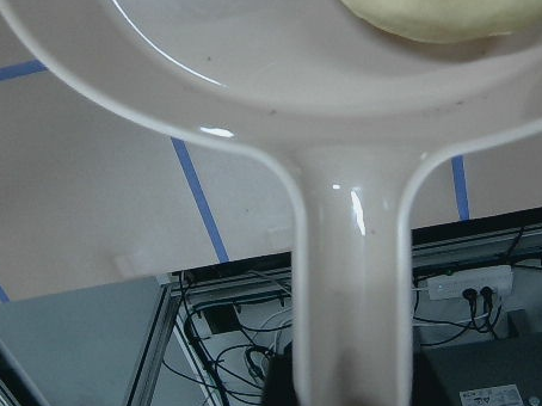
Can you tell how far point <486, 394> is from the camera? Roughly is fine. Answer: 126 cm
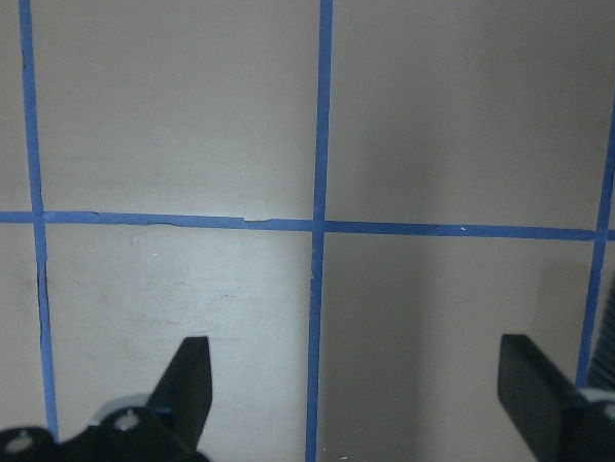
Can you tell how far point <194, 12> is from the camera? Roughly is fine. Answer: 38 cm
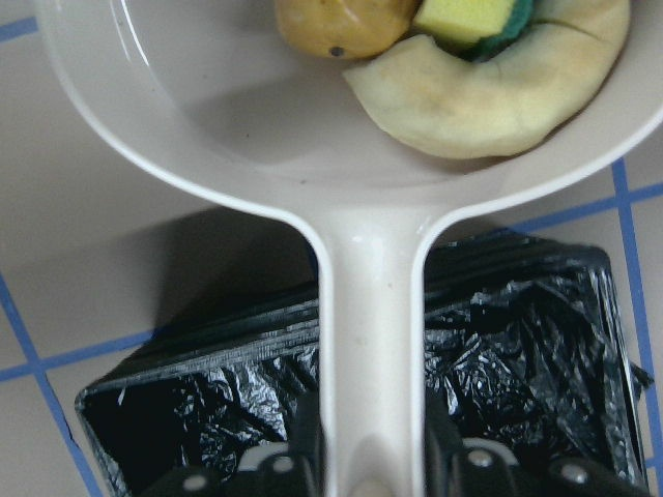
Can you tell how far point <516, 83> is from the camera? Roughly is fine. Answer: 19 cm
